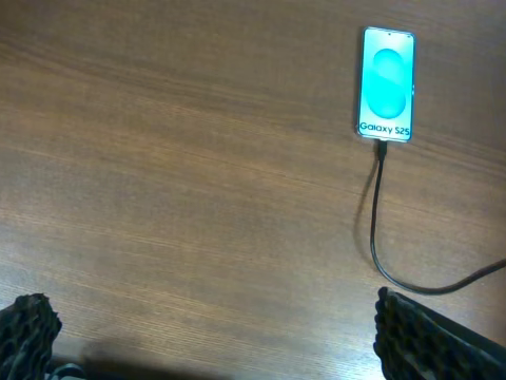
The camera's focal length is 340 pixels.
Prompt: Would the phone make it through a 5 centimetres-wide passage? Return a boolean.
Response: false

